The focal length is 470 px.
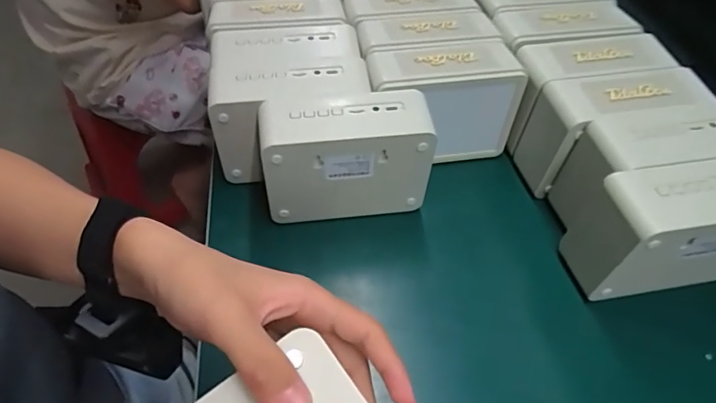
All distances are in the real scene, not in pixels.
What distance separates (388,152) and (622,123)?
0.609 ft

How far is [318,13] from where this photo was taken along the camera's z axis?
468 millimetres

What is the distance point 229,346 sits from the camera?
0.683 ft

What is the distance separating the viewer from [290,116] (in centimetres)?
37.1

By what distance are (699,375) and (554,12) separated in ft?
1.128

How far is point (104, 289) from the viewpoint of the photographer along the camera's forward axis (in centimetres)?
26.9

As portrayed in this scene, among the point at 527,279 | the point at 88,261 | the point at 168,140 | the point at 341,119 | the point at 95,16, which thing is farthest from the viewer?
the point at 168,140

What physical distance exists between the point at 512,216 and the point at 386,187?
5.08 inches

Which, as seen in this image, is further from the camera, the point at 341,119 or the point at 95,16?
the point at 95,16

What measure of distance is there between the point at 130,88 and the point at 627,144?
0.771 m

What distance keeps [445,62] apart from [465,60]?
20 mm

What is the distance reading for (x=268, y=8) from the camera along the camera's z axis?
0.469 meters

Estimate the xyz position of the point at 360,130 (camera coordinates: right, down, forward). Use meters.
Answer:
(0.001, -0.054, 0.363)

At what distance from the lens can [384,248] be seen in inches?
16.91

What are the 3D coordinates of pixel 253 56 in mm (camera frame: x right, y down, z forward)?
(-94, -130, 418)

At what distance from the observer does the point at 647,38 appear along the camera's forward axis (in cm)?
44.8

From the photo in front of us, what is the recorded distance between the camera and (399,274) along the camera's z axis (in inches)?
16.48

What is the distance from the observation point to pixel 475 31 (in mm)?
453

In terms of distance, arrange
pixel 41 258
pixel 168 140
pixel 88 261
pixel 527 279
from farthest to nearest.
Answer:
pixel 168 140
pixel 527 279
pixel 41 258
pixel 88 261

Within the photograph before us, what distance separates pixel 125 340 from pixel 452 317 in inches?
9.85

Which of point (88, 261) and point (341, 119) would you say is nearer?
point (88, 261)

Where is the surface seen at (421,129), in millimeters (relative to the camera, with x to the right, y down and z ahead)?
(48, -56, 366)

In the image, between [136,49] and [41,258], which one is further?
[136,49]
